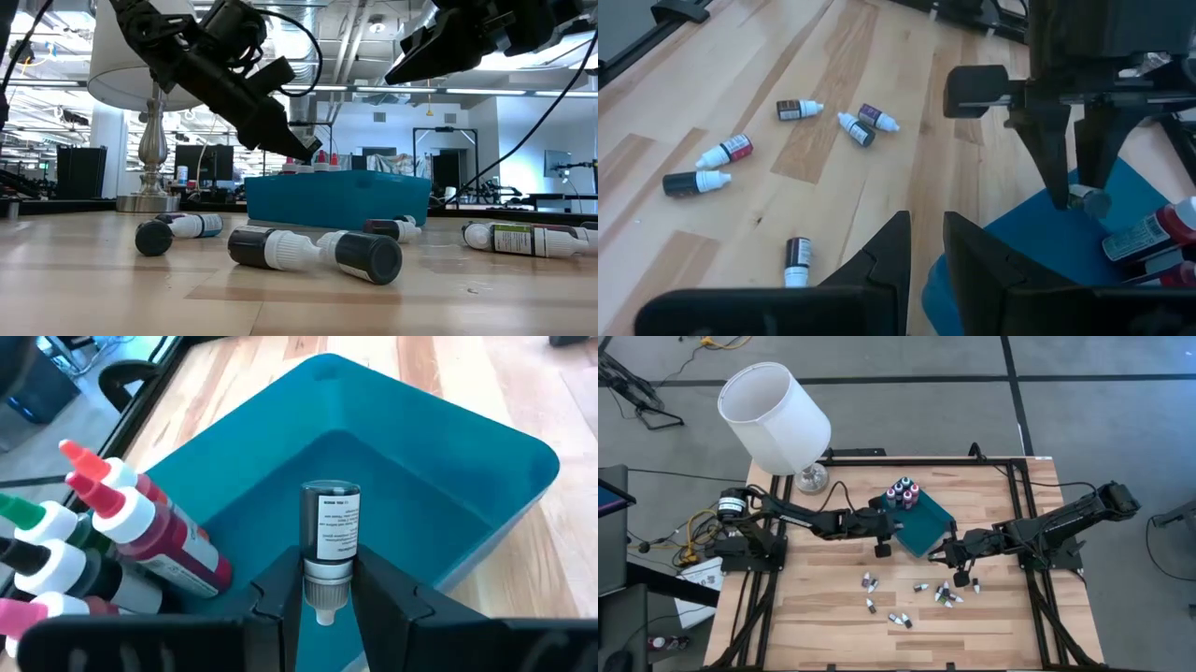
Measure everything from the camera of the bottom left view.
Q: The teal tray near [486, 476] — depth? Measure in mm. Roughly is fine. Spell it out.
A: One hundred seventy-five millimetres
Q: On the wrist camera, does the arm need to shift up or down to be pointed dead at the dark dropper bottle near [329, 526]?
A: Up
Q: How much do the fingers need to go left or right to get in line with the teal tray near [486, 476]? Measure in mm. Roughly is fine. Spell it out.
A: Right ninety-seven millimetres
